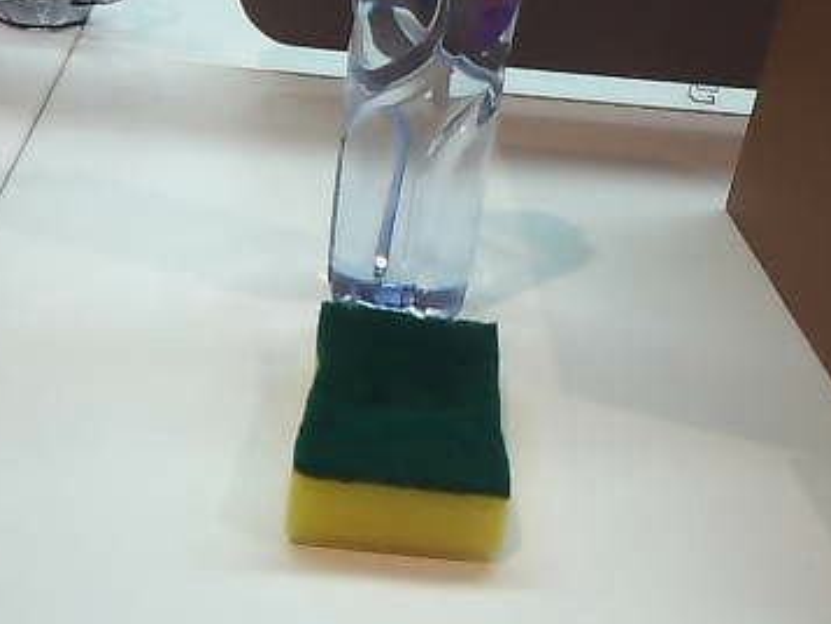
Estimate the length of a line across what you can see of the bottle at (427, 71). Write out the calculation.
Actual size ≈ 5.8 cm
Edges: (350, 60), (502, 82)
Apparent size = √((502 - 350)² + (82 - 60)²) = 154 px
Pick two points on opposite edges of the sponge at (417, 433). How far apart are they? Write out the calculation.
Actual size ≈ 6.7 cm
Edges: (302, 421), (503, 443)
Apparent size = √((503 - 302)² + (443 - 421)²) = 202 px
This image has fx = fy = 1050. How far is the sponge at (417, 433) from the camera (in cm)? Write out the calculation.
Depth = focal length · actual size / apparent size = 1050 · 6.7 / 202 = 34.8 cm
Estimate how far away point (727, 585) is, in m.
0.35
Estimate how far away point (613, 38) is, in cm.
68.1
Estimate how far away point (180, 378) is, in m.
0.41
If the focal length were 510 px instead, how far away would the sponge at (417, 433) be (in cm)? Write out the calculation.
Depth = focal length · actual size / apparent size = 510 · 6.7 / 202 = 16.9 cm
